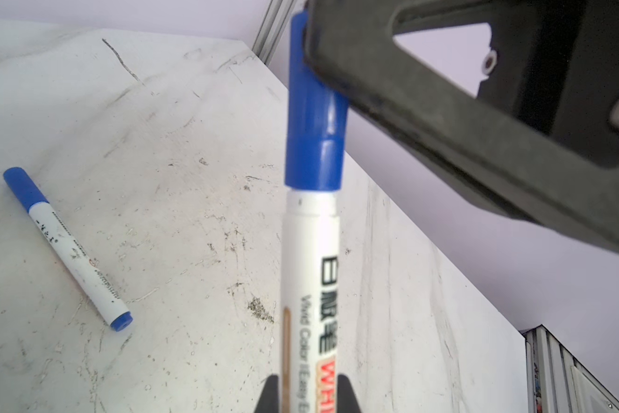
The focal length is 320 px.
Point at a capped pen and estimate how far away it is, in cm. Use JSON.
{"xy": [68, 251], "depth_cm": 21.6}
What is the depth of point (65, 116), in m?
0.293
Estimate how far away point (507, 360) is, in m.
0.450
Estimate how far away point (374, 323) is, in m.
0.352
